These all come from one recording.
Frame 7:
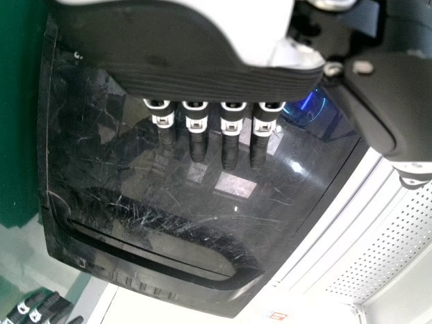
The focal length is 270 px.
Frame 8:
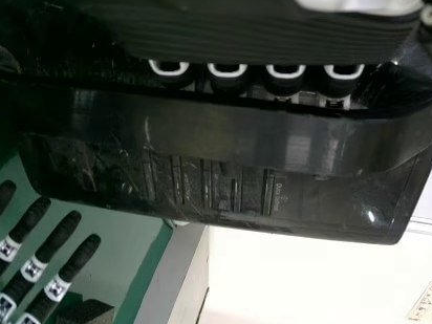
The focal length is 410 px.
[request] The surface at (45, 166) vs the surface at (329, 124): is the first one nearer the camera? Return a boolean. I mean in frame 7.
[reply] false
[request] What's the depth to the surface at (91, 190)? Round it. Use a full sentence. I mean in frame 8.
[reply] Looking through the camera, the surface at (91, 190) is about 27cm away.
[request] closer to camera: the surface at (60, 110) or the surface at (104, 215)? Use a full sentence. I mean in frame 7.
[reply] Of the surface at (60, 110) and the surface at (104, 215), the one in front from the camera's view is the surface at (60, 110).
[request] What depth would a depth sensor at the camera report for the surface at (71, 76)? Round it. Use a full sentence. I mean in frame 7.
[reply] The depth of the surface at (71, 76) is 18cm.
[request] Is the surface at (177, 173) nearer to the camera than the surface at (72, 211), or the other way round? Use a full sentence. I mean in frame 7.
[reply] Between the surface at (177, 173) and the surface at (72, 211), the nearer to the camera turns out to be the surface at (177, 173).
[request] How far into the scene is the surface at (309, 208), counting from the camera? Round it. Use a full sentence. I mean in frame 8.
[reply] The camera is separated from the surface at (309, 208) by 23cm.
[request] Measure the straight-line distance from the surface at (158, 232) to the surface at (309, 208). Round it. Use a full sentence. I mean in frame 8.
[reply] The 3D distance between the surface at (158, 232) and the surface at (309, 208) comes to 51cm.
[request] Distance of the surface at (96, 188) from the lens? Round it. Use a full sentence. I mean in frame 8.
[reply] In camera coordinates, the surface at (96, 188) has a depth of 26cm.
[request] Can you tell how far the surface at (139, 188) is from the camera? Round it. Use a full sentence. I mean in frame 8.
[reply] The camera is separated from the surface at (139, 188) by 25cm.
